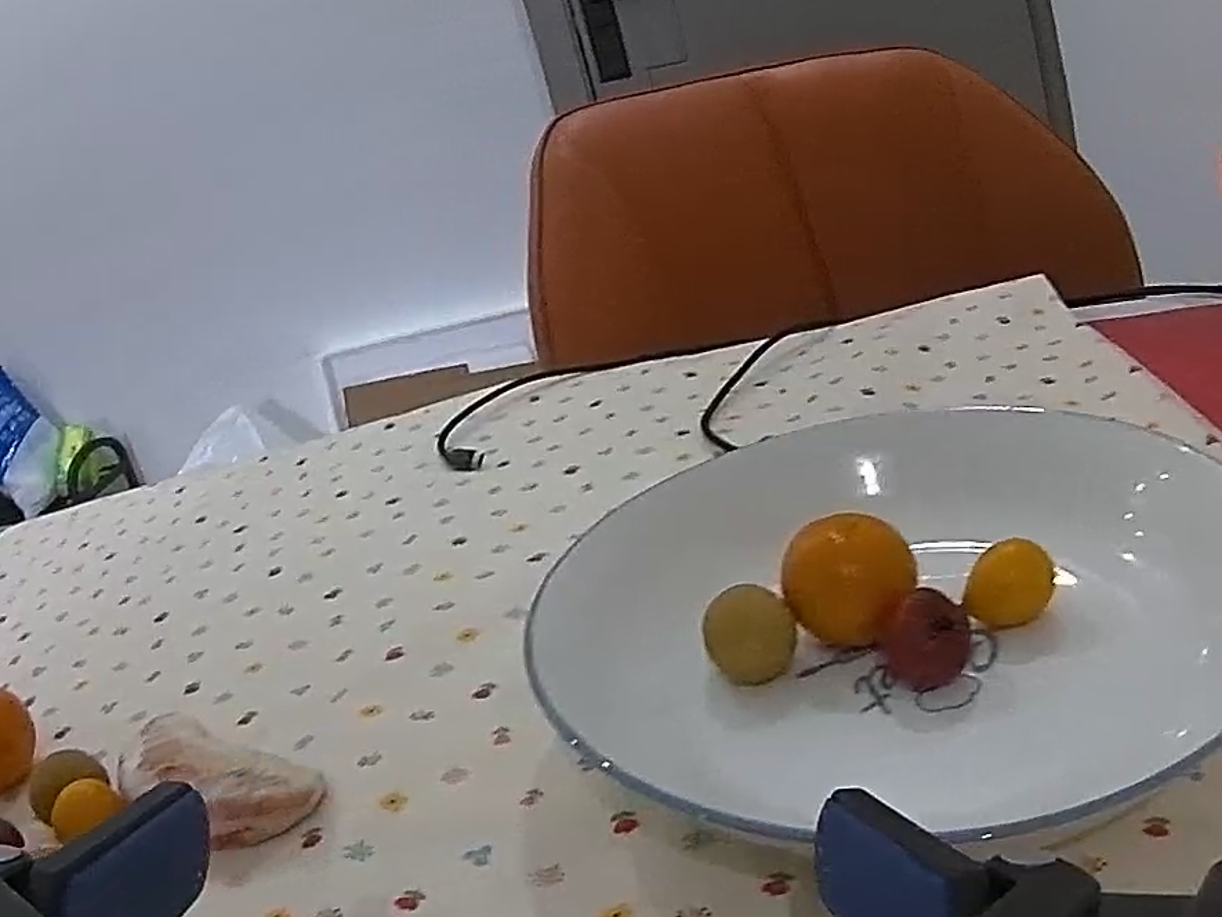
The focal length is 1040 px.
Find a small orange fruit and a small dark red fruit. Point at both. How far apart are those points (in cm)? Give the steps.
Small orange fruit: at (849, 569), depth ≈ 26.8 cm
Small dark red fruit: at (927, 644), depth ≈ 24.8 cm
Offset across the image ≈ 2.4 cm
Depth offset = 26.8 − 24.8 = 2.0 cm
Total distance = √(offset across the image² + depth offset²) = √(2.4² + 2.0²) = 3.1 cm
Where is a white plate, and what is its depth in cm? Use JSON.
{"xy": [1171, 626], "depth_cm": 23.2}
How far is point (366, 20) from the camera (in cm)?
160.3
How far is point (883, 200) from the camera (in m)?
0.708
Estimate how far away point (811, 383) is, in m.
0.492
